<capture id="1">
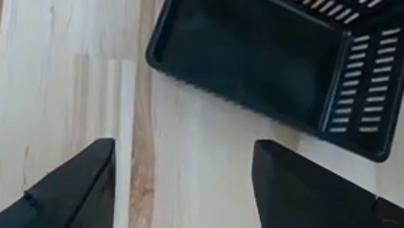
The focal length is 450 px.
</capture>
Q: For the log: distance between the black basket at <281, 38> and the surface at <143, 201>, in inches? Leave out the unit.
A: 5.9
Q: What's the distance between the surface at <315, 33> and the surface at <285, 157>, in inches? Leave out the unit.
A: 10.2
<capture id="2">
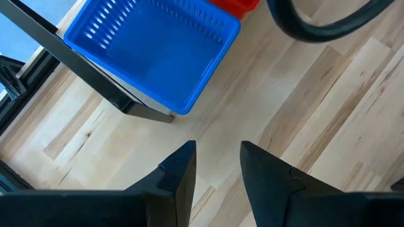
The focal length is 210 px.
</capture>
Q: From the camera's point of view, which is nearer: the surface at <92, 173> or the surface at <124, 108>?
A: surface at <124, 108>
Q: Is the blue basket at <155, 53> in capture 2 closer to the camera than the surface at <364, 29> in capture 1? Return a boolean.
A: True
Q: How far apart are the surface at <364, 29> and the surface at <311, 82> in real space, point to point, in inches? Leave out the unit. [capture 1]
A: 2.1
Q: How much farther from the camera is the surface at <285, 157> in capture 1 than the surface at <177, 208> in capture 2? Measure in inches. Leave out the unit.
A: 1.5
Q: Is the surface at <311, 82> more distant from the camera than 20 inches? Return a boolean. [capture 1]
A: False
